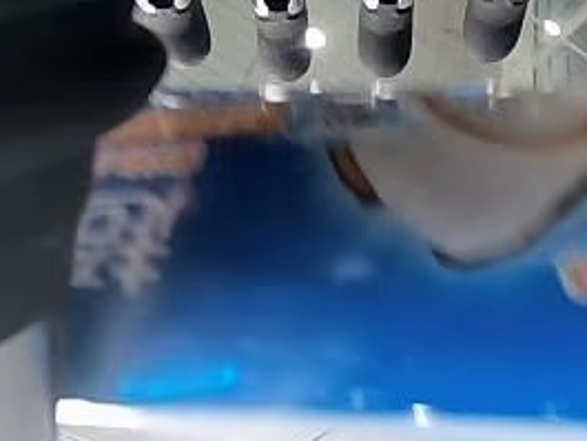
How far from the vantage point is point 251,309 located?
125 millimetres

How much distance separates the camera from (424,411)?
0.11 m

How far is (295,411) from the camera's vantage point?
0.12 m

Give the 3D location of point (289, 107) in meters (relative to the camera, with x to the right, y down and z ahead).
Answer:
(-0.001, -0.025, 0.151)

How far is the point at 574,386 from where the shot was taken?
0.11m

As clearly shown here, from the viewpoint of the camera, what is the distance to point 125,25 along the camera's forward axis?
67mm

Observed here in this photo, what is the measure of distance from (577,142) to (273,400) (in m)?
0.07

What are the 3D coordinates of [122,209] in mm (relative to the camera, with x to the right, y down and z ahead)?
(-34, -2, 141)

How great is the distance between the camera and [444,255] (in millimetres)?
123

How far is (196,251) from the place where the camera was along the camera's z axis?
0.436 feet

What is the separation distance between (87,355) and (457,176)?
0.07m

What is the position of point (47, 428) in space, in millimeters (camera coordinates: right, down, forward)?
(-28, 24, 82)

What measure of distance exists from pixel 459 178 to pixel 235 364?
0.176 ft

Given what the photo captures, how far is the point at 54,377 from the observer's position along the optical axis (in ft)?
0.27

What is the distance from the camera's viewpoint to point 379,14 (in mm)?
167
